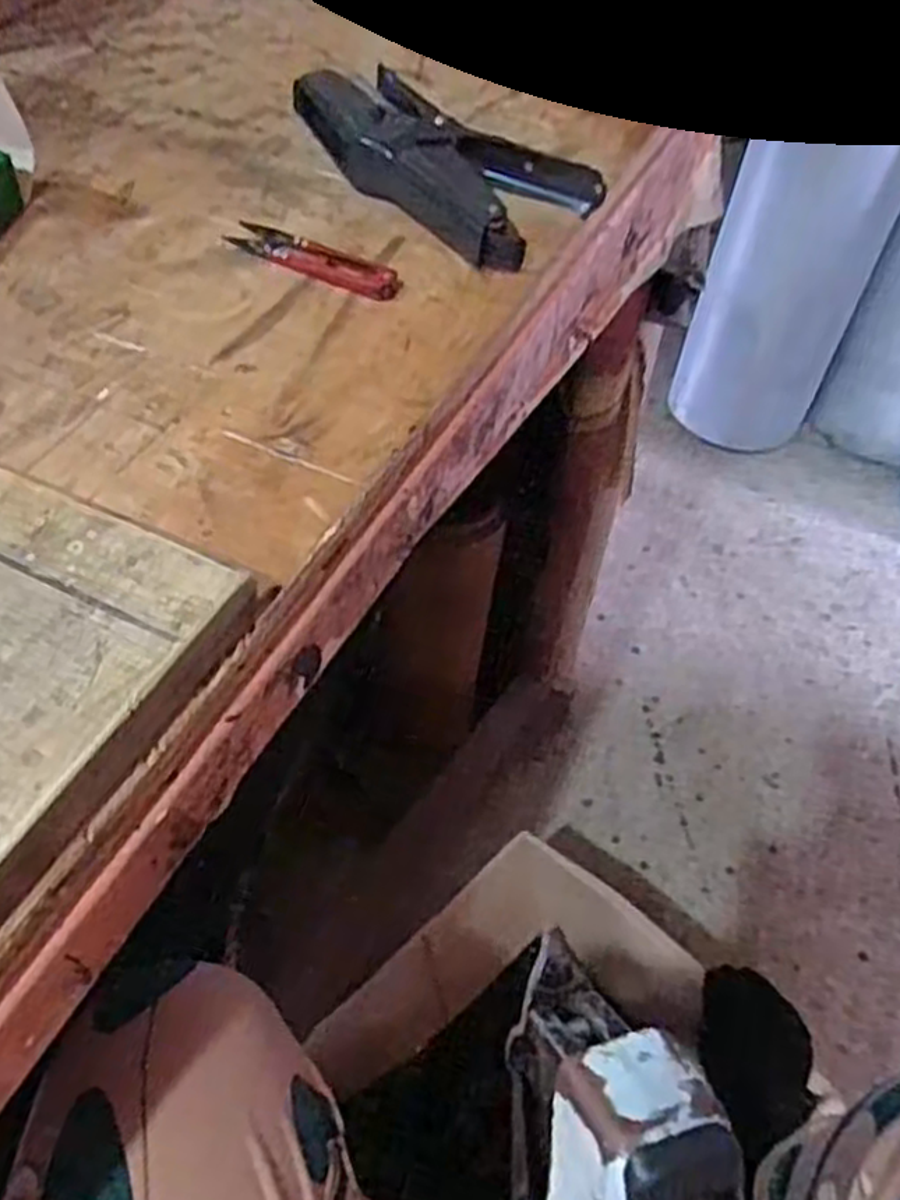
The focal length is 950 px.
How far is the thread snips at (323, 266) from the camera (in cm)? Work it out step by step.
Opposite edges: (226, 235), (398, 293)
Physical span ~ 9.0 cm
Span in the image = sqrt((398 - 226)**2 + (293 - 235)**2) = 182 px
Distance = focal length * physical span / span in the image = 950 * 9.0 / 182 = 47.0 cm
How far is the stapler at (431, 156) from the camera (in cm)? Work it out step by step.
Opposite edges: (299, 77), (586, 217)
Physical span ~ 17.3 cm
Span in the image = sqrt((586 - 299)**2 + (217 - 77)**2) = 319 px
Distance = focal length * physical span / span in the image = 950 * 17.3 / 319 = 51.5 cm
